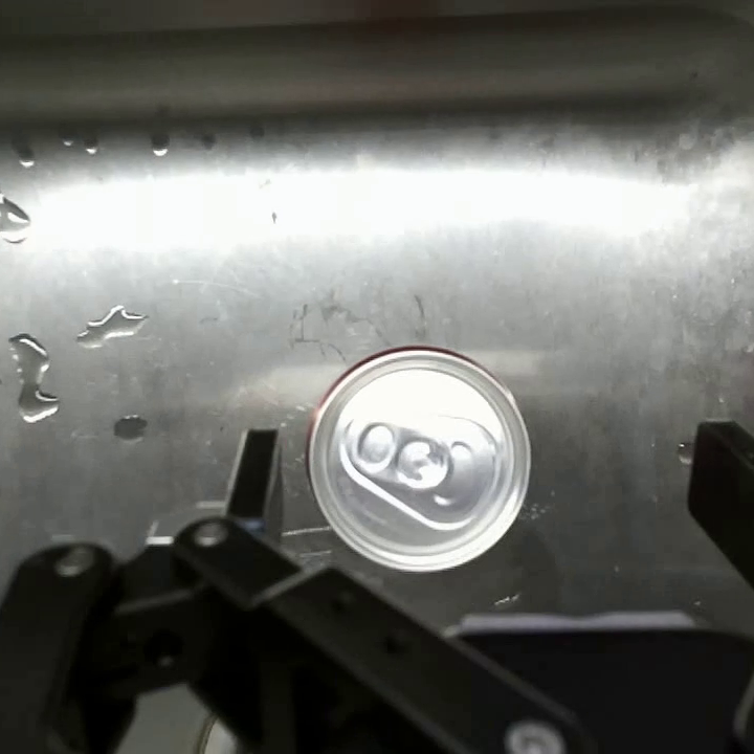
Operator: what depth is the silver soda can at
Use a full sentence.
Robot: The distance between the lens and the silver soda can is 186 mm.
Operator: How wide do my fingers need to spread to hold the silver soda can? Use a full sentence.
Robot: From the image, the width of the silver soda can is estimated at 54 mm.
